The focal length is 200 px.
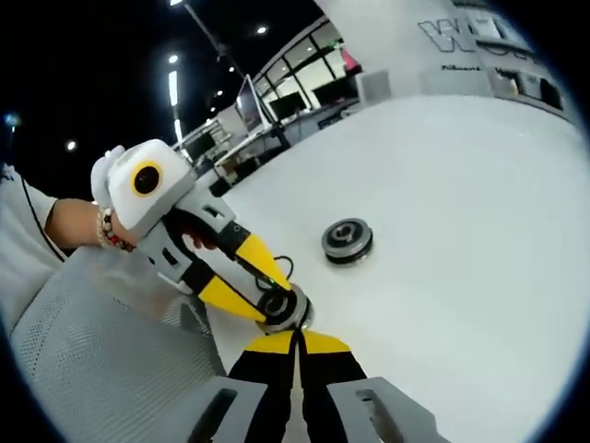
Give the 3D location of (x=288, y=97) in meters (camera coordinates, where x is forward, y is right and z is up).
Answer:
(2.263, -0.136, 1.932)

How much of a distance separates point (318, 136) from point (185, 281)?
2.252 feet

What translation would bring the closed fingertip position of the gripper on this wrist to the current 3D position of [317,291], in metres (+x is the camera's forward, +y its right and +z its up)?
(0.024, 0.012, 0.017)

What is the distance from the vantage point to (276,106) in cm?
228.8

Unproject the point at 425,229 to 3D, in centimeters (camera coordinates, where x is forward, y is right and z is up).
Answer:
(14.0, 10.8, 0.4)

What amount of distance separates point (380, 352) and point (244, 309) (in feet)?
0.298

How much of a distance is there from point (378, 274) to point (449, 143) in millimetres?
275

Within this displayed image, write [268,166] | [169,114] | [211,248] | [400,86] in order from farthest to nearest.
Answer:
1. [169,114]
2. [400,86]
3. [268,166]
4. [211,248]

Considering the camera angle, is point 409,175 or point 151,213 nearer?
point 151,213

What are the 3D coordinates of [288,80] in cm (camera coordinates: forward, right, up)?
(316.5, -20.2, 322.3)

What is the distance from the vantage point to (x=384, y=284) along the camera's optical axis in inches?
4.90

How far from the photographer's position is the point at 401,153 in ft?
0.860

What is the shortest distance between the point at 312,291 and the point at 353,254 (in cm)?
4.5

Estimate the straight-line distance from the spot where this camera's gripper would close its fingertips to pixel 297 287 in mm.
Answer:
26

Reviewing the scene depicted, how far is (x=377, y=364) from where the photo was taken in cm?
8.6

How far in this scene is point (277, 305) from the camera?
130 mm

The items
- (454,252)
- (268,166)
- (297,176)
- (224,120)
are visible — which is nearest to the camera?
(454,252)

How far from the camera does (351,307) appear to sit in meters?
0.124

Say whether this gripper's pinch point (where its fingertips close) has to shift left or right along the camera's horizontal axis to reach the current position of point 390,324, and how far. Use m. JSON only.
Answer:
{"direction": "right", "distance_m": 0.053}

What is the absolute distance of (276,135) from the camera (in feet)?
2.575

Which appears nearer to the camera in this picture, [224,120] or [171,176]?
[171,176]

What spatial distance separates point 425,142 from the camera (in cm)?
25.8

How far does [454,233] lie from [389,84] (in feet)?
6.212

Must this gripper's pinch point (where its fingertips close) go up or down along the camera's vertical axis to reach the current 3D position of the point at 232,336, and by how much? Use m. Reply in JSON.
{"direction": "down", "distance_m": 0.029}

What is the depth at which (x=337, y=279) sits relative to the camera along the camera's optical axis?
0.489ft

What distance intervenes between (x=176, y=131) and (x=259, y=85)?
7.543 feet

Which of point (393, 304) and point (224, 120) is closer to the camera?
point (393, 304)
